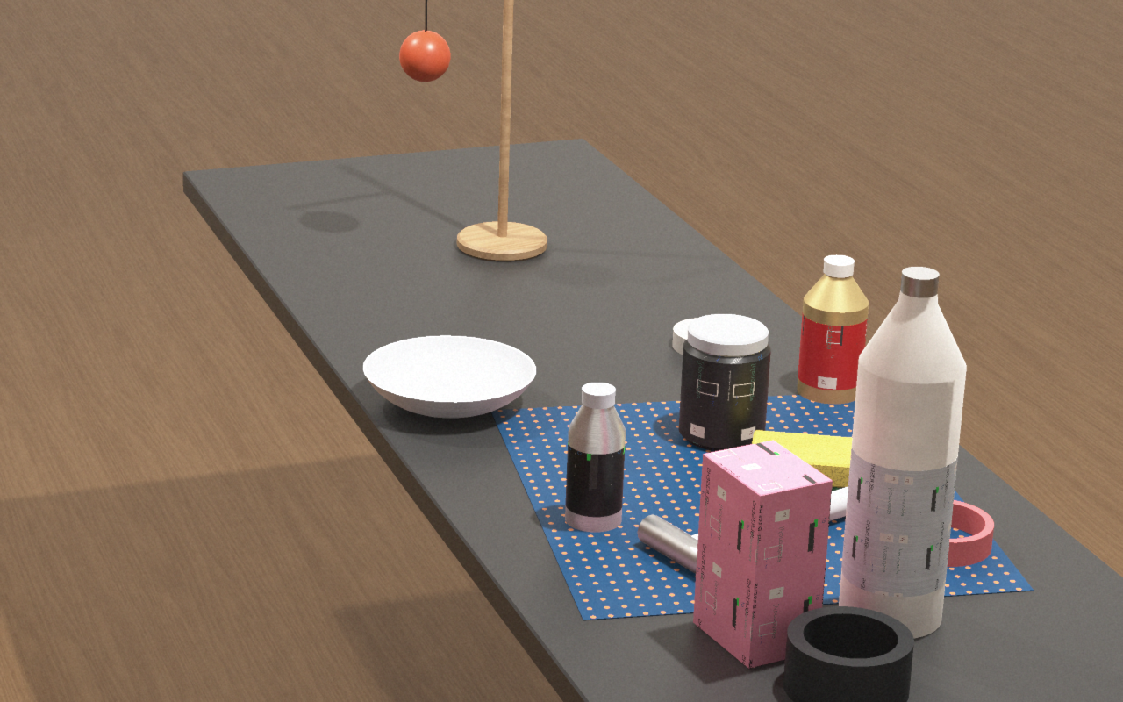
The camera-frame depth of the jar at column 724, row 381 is 2.5 metres.
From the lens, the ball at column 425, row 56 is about 2.9 metres away.
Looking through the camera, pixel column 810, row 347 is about 2.7 metres away.
